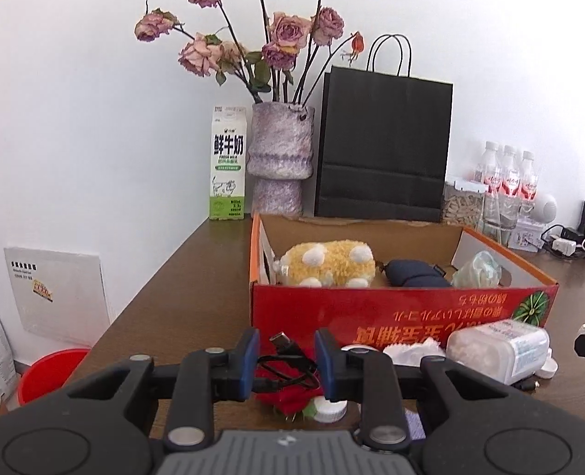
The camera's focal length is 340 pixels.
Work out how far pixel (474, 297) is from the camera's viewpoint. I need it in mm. 277mm
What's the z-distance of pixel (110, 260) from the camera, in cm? 85.2cm
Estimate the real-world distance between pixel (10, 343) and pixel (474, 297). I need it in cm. 151.1cm
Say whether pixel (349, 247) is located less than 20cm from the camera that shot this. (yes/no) no
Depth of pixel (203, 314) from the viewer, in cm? 34.5cm
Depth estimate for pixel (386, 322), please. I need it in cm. 27.8cm
